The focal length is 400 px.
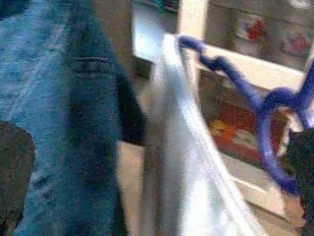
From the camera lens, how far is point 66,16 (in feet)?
0.727

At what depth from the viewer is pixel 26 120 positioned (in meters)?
0.197

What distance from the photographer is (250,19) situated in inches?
36.25

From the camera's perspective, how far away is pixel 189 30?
0.926 metres

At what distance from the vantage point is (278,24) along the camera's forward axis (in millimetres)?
902

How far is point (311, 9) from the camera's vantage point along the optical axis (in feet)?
2.777

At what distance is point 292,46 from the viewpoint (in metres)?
0.908

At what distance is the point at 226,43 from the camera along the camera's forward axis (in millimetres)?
993

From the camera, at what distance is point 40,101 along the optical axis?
202mm
